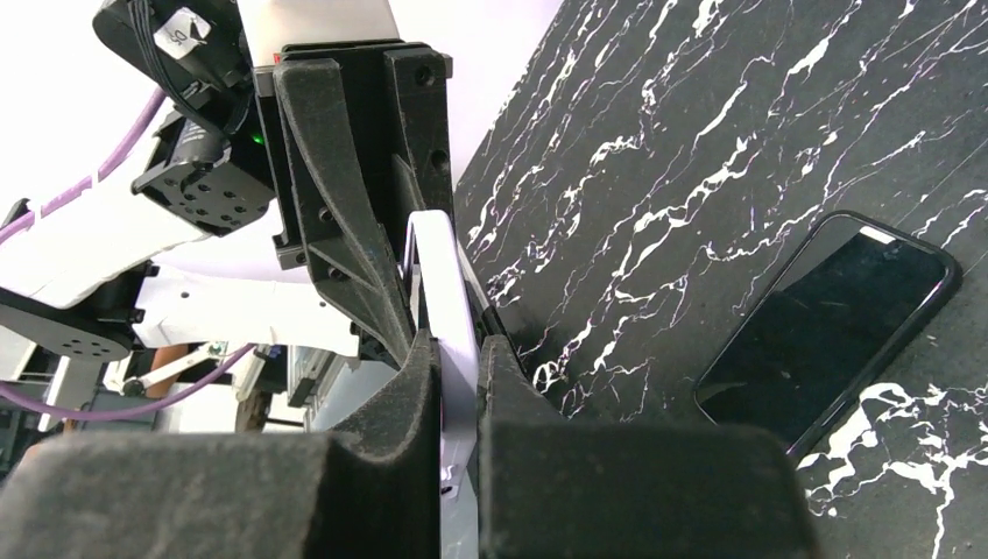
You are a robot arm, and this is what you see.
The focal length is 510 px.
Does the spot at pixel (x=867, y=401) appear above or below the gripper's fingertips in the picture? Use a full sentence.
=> In the picture, the spot at pixel (x=867, y=401) is below the gripper's fingertips.
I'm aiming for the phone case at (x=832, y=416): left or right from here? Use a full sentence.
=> With the gripper as reference, the phone case at (x=832, y=416) sits to the right.
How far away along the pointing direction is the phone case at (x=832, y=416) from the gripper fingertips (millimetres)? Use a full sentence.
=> Looking down the gripper's axis, the fingertips are behind the phone case at (x=832, y=416) by 34 mm.
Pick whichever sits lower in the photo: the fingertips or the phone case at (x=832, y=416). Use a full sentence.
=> The phone case at (x=832, y=416) is lower in the photo.
